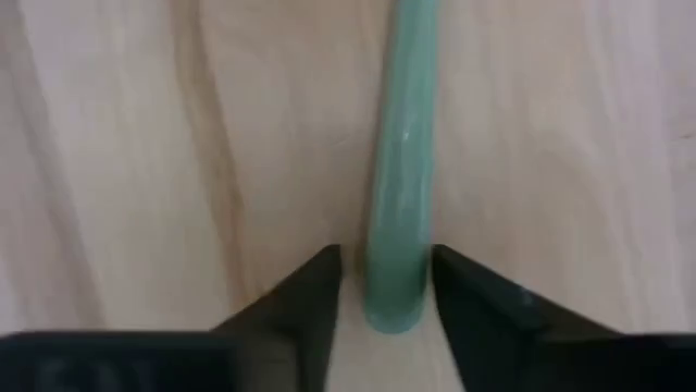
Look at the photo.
**From the camera, how far is the point at (52,269)? [centimetres] Format: JSON**
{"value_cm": 9.2}

**What's the length of the vector from the point at (129,47) to the point at (52,269)? [centimetres] Format: JSON**
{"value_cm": 6.1}

**Find the depth of the point at (100,234). [centimetres] Format: JSON**
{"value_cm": 9.2}

